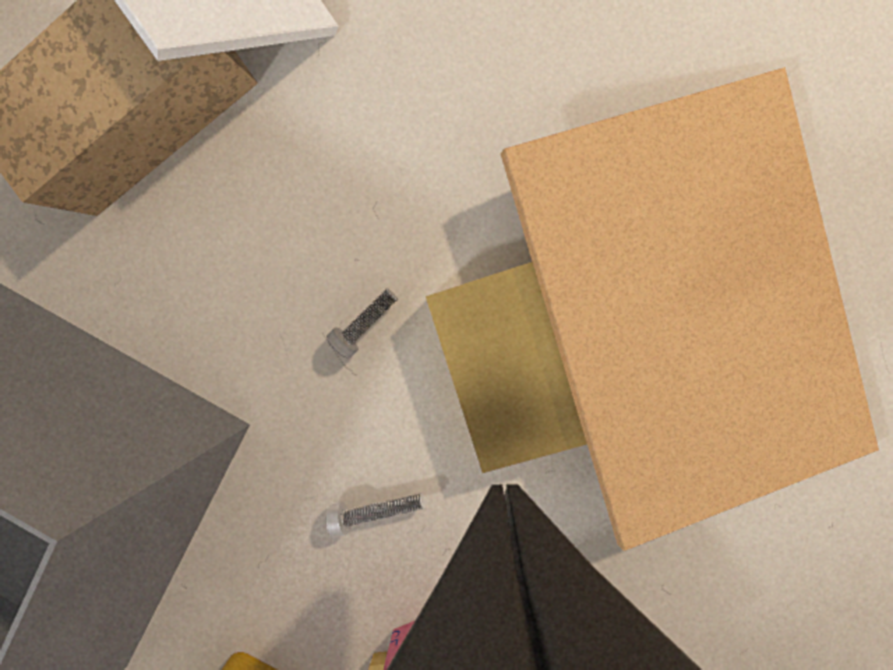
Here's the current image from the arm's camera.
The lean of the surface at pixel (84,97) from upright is 90°.
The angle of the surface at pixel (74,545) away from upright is 0°.
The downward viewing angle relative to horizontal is 83°.
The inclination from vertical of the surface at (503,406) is 90°.
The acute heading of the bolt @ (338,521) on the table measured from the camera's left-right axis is 15°.
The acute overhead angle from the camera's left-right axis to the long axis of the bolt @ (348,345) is 44°.
